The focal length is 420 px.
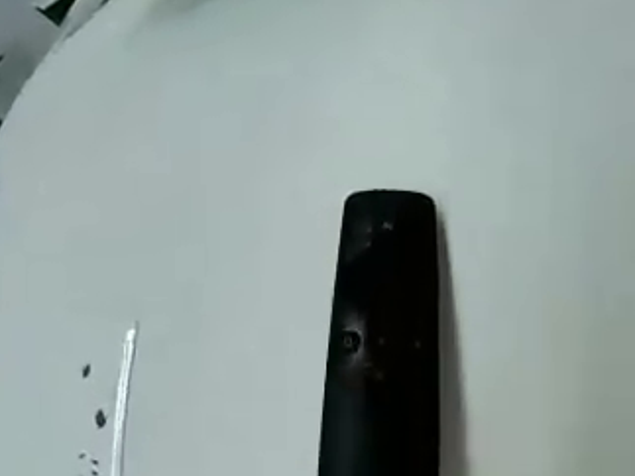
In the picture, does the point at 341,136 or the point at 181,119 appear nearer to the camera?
the point at 341,136

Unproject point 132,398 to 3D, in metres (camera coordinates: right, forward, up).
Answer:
(-0.107, 0.205, -0.084)

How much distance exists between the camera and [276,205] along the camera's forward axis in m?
0.216

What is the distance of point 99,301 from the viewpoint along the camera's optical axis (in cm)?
24.8

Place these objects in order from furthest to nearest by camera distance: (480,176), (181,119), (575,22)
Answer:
(181,119)
(575,22)
(480,176)

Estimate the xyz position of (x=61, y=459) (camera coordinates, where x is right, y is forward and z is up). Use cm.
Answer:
(-18.0, 21.3, -13.6)

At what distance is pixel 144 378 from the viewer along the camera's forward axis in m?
0.206

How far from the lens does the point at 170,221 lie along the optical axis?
9.74 inches

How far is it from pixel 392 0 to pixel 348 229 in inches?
8.12

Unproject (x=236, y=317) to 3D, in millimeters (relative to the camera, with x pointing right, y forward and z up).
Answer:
(-40, 197, -38)

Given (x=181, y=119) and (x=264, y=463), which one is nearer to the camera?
(x=264, y=463)

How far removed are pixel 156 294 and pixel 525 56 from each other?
0.250 m

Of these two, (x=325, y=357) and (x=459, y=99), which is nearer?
(x=325, y=357)

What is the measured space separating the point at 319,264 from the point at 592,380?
0.417 feet

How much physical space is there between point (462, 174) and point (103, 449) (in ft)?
0.814

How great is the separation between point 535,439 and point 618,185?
0.383 ft

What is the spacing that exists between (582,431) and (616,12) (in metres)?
0.257

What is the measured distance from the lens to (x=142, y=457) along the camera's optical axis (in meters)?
0.187

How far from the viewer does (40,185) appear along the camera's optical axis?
0.374 meters

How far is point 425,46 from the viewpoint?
0.755 ft

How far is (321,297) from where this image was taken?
7.20 inches

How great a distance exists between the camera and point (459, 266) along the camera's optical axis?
164 millimetres

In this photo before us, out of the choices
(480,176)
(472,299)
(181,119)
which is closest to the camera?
(472,299)
